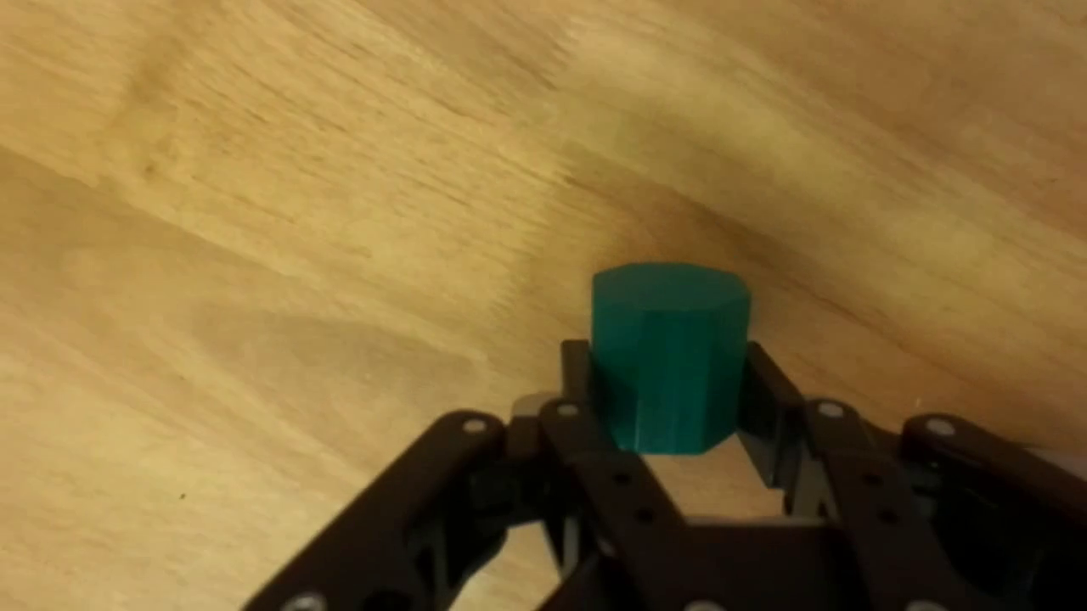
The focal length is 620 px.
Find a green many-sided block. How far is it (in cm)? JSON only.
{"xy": [671, 364], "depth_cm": 14.3}
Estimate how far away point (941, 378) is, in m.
0.19
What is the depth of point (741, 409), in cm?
15.7
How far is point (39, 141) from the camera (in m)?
0.19
